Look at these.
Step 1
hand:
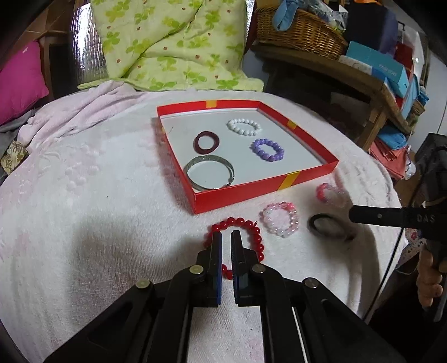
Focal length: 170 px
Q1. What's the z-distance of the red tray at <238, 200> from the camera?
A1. 19.2 centimeters

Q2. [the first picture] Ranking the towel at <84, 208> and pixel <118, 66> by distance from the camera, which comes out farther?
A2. pixel <118, 66>

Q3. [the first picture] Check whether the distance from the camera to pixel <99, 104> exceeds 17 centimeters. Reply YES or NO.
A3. YES

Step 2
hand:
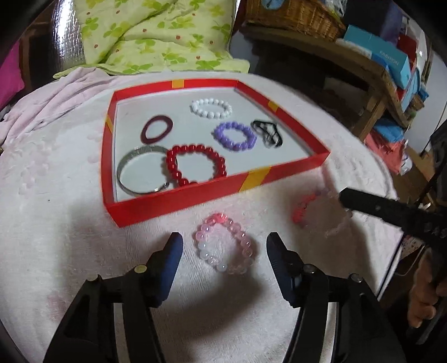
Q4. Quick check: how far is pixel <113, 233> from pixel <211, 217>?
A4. 8.6 centimeters

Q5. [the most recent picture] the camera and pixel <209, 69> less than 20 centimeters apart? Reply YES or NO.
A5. NO

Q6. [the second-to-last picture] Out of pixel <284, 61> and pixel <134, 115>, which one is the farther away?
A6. pixel <284, 61>

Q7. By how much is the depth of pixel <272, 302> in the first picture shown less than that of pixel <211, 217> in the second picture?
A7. 8.4 centimeters

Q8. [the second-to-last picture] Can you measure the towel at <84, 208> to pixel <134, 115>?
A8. 28.3 centimeters

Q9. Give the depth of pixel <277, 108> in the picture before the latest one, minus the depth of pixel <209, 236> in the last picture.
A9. 36.2 centimeters

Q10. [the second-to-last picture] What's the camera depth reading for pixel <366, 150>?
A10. 53.7 centimeters

